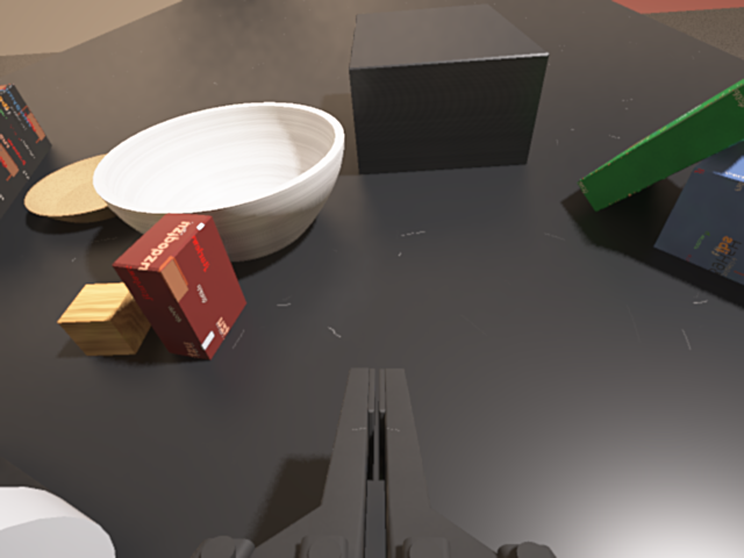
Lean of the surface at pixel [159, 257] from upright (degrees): 89
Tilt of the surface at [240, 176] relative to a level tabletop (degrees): 52
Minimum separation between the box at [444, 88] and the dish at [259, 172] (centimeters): 2.0
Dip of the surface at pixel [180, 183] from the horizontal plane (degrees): 57
